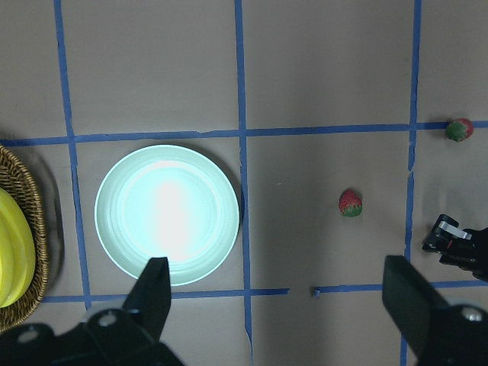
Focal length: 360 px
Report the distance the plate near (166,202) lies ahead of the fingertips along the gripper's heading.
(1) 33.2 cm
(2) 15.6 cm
(1)
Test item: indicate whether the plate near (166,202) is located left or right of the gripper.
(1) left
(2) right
(1)
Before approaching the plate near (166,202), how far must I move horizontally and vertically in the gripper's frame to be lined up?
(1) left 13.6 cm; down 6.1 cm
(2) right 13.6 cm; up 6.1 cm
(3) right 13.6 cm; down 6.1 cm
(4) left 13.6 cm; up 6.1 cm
(1)
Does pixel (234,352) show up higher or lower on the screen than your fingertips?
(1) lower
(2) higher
(1)
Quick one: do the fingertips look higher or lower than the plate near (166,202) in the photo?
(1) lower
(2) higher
(1)
